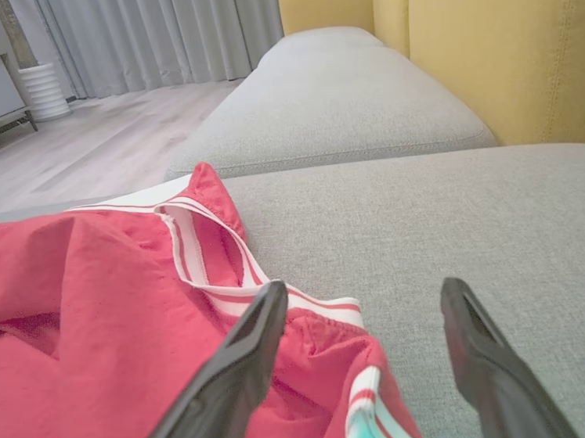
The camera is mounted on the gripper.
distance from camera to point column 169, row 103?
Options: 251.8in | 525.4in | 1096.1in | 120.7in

120.7in

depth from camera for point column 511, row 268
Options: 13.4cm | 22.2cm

22.2cm

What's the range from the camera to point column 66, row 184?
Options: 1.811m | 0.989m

1.811m

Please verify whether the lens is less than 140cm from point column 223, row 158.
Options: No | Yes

Yes

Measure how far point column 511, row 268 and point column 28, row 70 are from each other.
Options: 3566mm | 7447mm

3566mm

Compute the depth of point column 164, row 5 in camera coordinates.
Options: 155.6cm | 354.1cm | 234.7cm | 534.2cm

354.1cm

